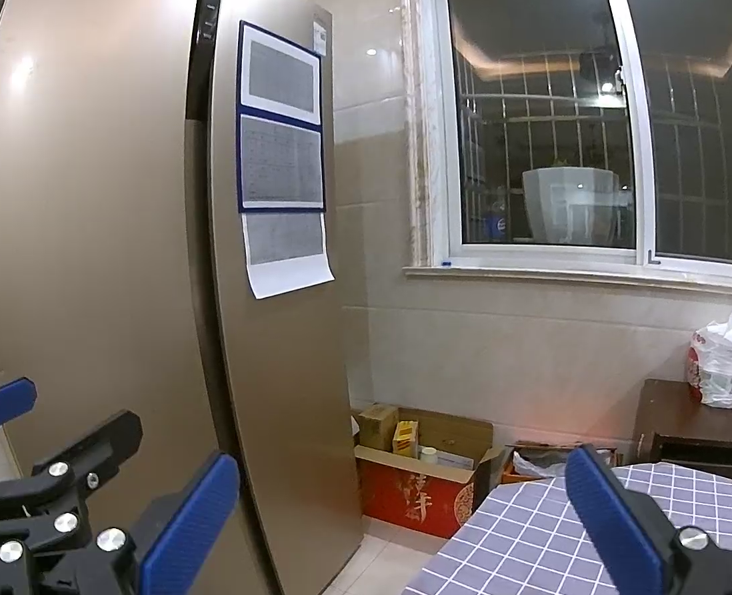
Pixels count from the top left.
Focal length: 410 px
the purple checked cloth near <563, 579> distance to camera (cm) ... 33
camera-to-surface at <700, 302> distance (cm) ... 93
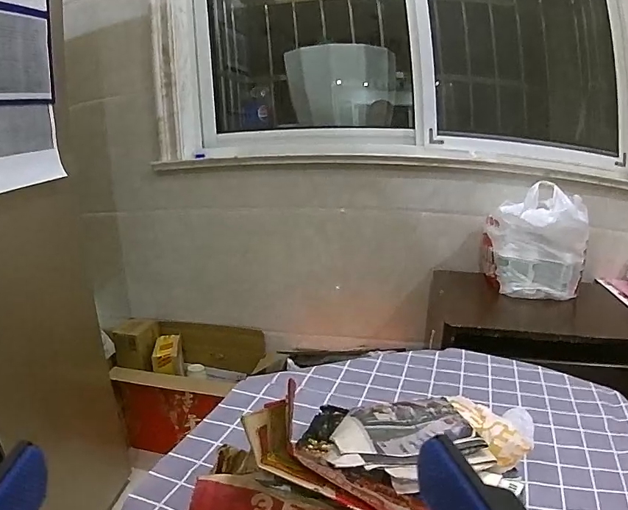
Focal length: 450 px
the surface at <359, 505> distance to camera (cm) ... 25
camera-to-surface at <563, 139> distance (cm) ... 122
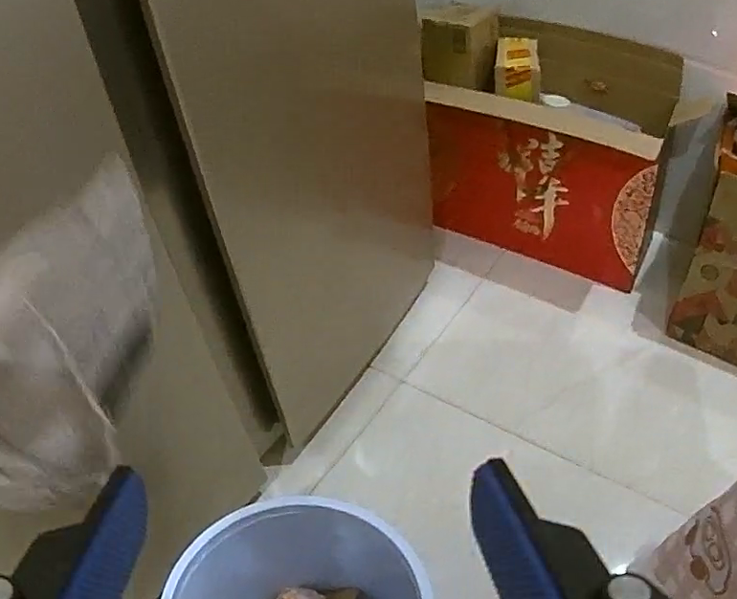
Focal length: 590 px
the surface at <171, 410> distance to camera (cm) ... 59
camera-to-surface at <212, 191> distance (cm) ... 53
